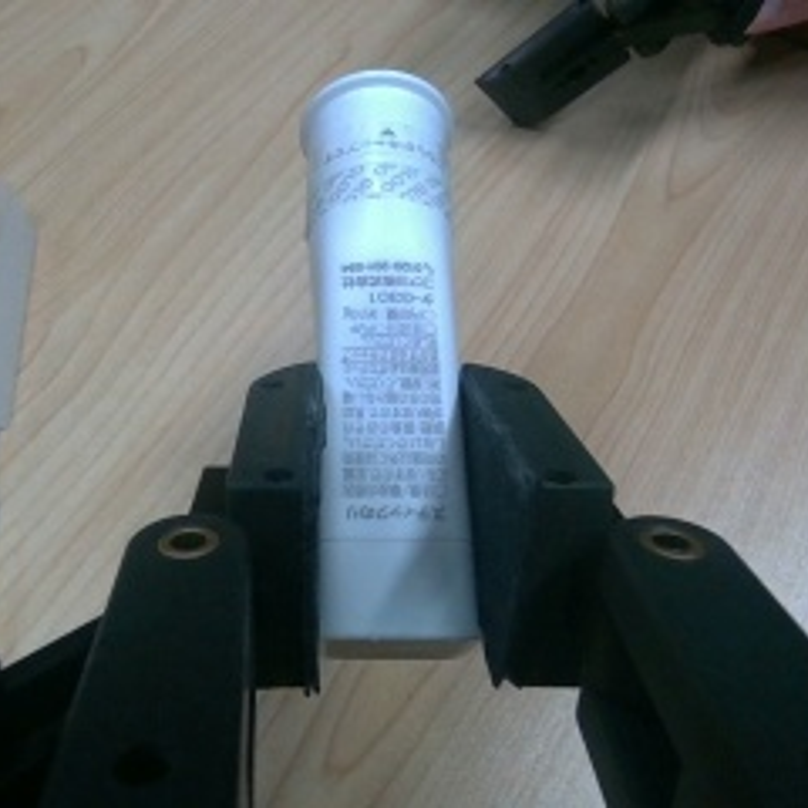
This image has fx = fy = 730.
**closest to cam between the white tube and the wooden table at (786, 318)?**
The white tube.

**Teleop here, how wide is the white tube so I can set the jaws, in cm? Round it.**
2 centimetres.

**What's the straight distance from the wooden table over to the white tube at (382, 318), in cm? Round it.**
14 centimetres.

